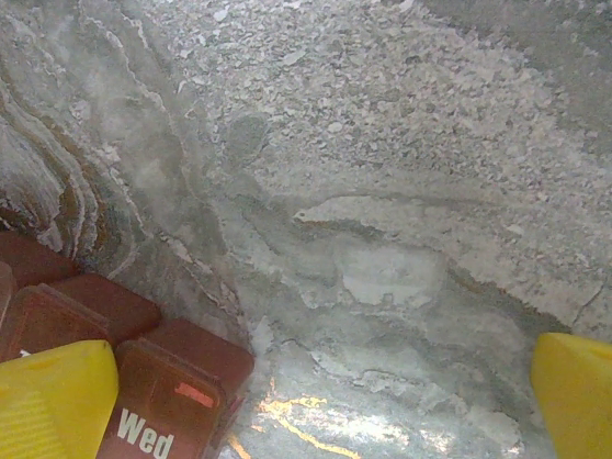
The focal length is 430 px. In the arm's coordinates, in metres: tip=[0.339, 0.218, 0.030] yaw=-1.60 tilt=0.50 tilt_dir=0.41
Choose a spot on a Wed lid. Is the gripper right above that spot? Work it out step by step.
Wed lid: at (156, 424)
Where the gripper would land: (337, 337)
Error right in the picture ≈ -0.037 m
Error up in the picture ≈ -0.014 m
Picture right, in the arm's axes = (cos(yaw), sin(yaw)) = (cos(-1.60), sin(-1.60)) = (-0.029, -1.000)
Picture up, in the arm's axes = (-sin(yaw), cos(yaw)) = (1.000, -0.029)
Move = error right × picture right + error up × picture up = -0.037 × (-0.029, -1.000) + (-0.014) × (1.000, -0.029) = (-0.013, 0.037) m
New position = tip + move = (0.339, 0.218) + (-0.013, 0.037) = (0.326, 0.255) m
Distance to move = √((-0.013)² + 0.037²) = 0.039 m
Lined up (within 0.02 m)? 0.039 ≥ 0.02, so no
